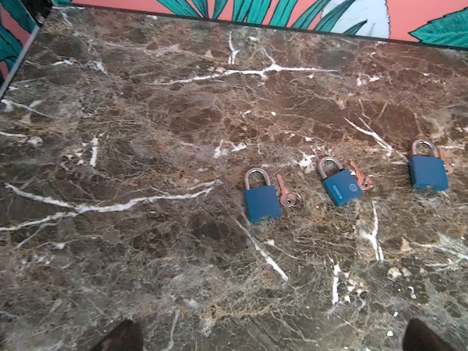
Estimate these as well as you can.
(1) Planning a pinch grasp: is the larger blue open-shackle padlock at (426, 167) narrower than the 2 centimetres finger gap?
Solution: no
